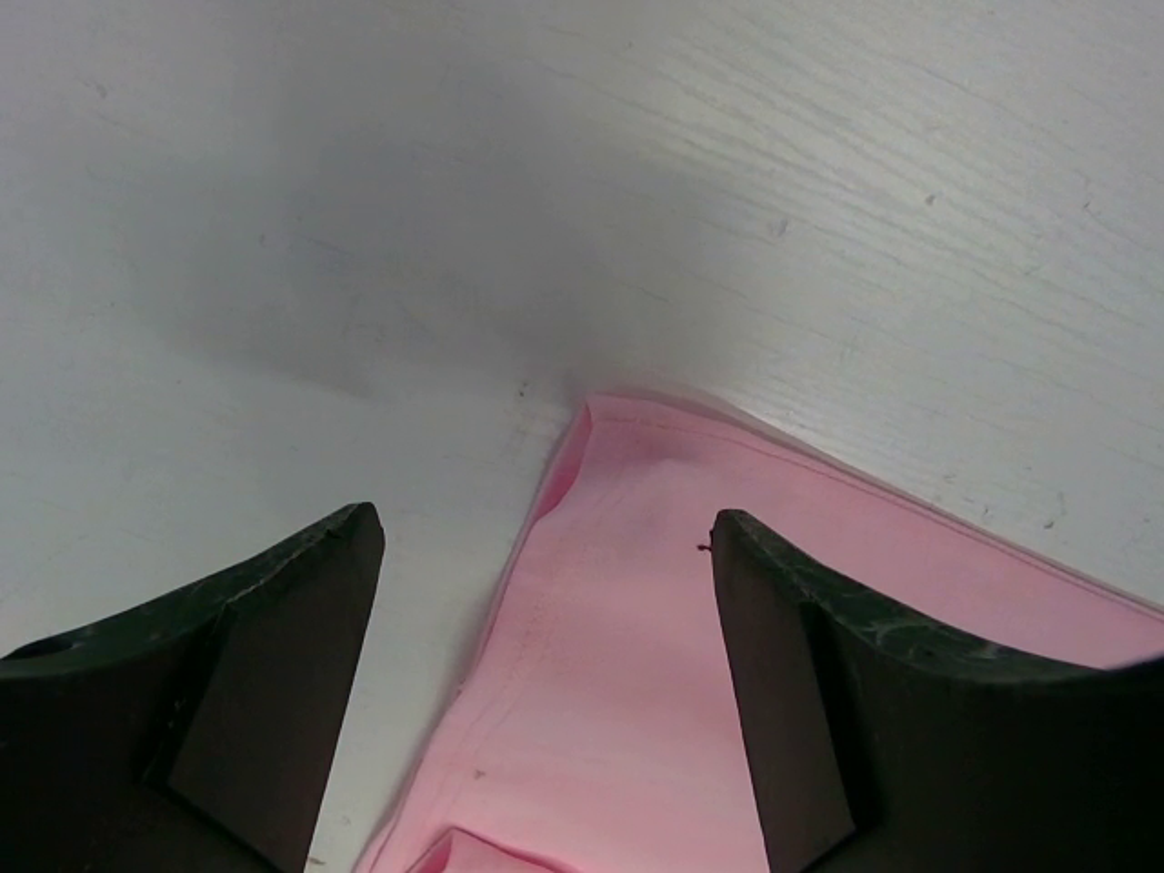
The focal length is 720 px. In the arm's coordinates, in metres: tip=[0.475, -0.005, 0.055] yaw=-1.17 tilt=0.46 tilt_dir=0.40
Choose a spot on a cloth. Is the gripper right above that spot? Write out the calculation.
Cloth: pixel (584, 753)
Where the gripper would land: (548, 452)
Offset right in the picture ≈ 0.010 m
Offset up in the picture ≈ -0.110 m
Picture right, in the arm's axes = (cos(yaw), sin(yaw)) = (cos(-1.17), sin(-1.17)) = (0.390, -0.921)
Picture up, in the arm's axes = (-sin(yaw), cos(yaw)) = (0.921, 0.390)
Move = offset right × picture right + offset up × picture up = 0.010 × (0.390, -0.921) + (-0.110) × (0.921, 0.390) = (-0.097, -0.052) m
Goal = tip + move = (0.475, -0.005) + (-0.097, -0.052) = (0.378, -0.057) m
Length of the move = √((-0.097)² + (-0.052)²) = 0.110 m
Lined up (within 0.02 m)? 0.110 ≥ 0.02, so no
